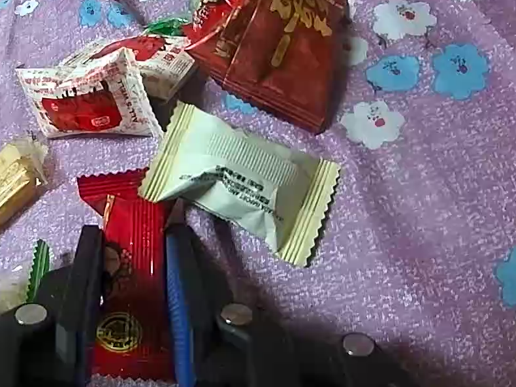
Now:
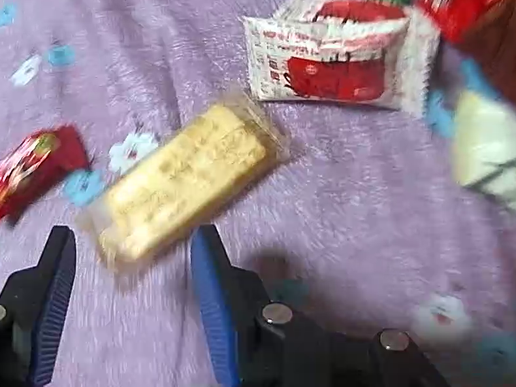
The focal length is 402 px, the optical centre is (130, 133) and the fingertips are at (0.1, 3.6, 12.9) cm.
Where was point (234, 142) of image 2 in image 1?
[9, 173]
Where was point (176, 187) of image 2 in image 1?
out of view
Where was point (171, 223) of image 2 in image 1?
out of view
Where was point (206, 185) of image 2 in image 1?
out of view
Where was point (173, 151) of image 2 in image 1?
out of view
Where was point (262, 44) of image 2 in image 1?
[27, 90]
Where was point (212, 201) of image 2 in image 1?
out of view
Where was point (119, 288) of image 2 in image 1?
out of view
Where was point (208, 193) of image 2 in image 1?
out of view
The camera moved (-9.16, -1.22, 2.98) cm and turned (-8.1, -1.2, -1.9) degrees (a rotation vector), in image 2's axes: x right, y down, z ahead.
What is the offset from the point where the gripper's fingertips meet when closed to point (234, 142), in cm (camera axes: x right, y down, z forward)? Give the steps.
Same point in image 1: (9, 173)
Lens distortion: small
With the camera's turn undone = (9, 173) rotated by (8.1, 1.2, 1.9) degrees = (18, 112)
Parallax in x = 18 − 234 = -216 px
Pixels from centre = 18 − 130 = -112 px
Depth = (focal length × move right − pixels from centre × move ahead) ÷ parallax = (402 × (-9.16) − (-112) × 2.98) ÷ (-216) = (-3682.32 − (-333.76)) ÷ (-216) = -3348.56 ÷ (-216) = 15.5 cm
Right of the camera = (x − centre x) × depth ÷ focal length = (234 − 130) × 15.5 ÷ 402 = 4.0 cm
Down from the camera = (y − centre y) × depth ÷ focal length = (142 − 133) × 15.5 ÷ 402 = 0.3 cm
From the fingertips = (right, down, depth) − fingertips = (4.0, 0.3, 15.5) − (0.1, 3.6, 12.9) = (3.9, -3.3, 2.6) cm
Is that point where the fingertips would close? no
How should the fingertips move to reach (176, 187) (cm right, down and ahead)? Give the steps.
Same point in image 1: out of view, so can't triangulate
Estimated depth ≈ 15.5 cm
Right of the camera = (x − centre x) × depth ÷ focal length = (176 − 130) × 15.5 ÷ 402 = 1.8 cm
Down from the camera = (y − centre y) × depth ÷ focal length = (187 − 133) × 15.5 ÷ 402 = 2.1 cm
From the fingertips = (right, down, depth) − fingertips = (1.8, 2.1, 15.5) − (0.1, 3.6, 12.9) = (1.7, -1.5, 2.6) cm
Is that point where the fingertips would close? no
